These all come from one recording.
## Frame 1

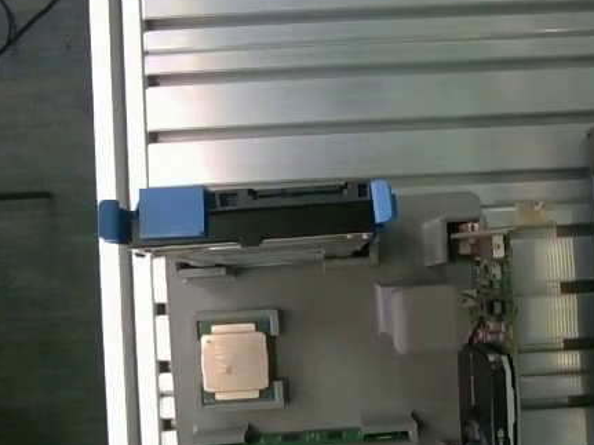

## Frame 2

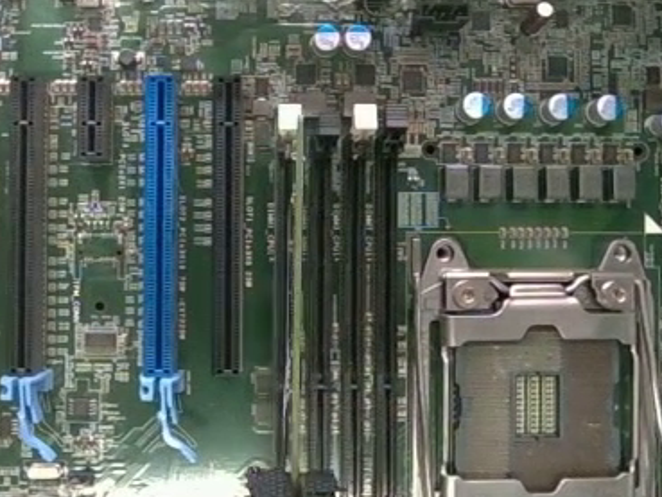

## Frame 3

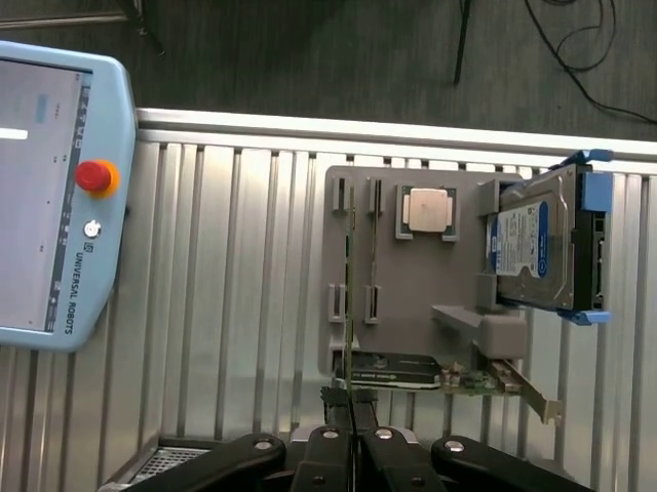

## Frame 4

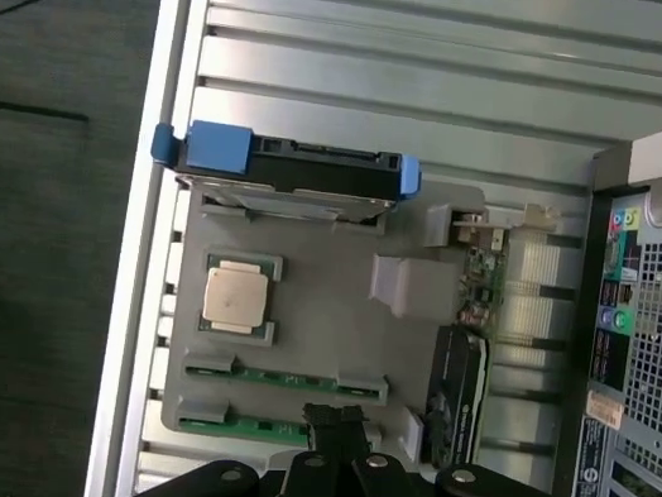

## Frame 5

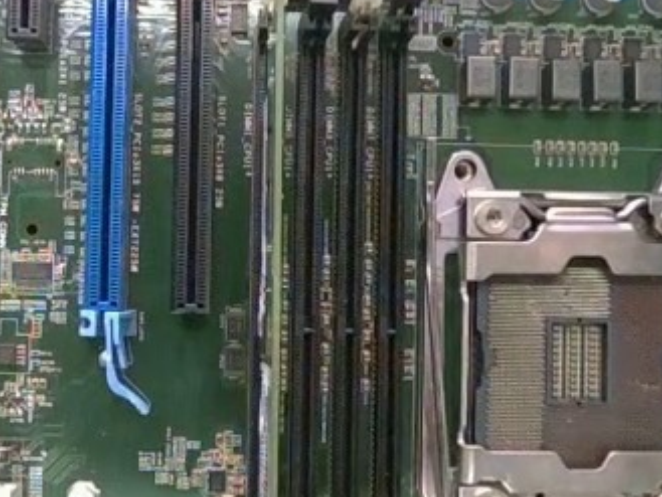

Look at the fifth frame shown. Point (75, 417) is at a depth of 18.8 cm.
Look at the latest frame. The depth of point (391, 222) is 20.0 cm.
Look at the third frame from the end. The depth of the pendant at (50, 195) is 39.4 cm.
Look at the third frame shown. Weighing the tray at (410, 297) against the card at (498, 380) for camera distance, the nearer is the card.
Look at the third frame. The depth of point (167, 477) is 8.3 cm.
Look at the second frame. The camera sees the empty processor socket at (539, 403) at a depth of 22.8 cm.
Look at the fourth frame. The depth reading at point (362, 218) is 30.8 cm.
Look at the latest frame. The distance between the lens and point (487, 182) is 20.5 cm.
